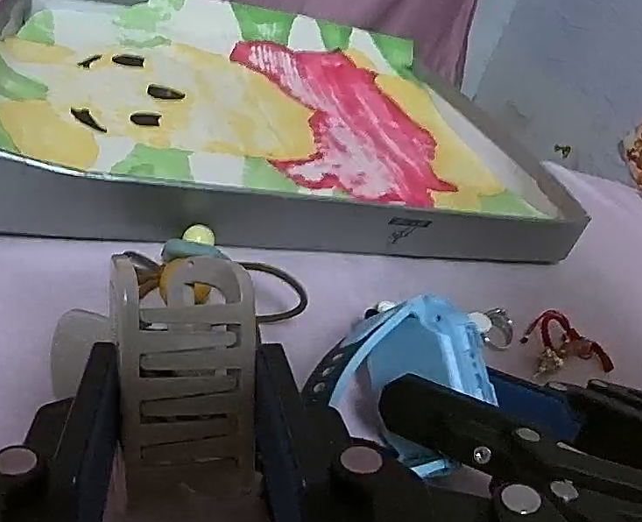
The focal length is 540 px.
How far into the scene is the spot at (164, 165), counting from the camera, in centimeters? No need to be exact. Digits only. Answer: 24
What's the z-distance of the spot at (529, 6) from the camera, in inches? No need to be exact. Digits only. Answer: 53
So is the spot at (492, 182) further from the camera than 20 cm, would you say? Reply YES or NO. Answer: YES
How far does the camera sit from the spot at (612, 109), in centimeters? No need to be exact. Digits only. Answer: 115
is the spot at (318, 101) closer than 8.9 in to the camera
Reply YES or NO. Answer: NO
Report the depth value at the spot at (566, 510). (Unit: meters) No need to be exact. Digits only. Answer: 0.10
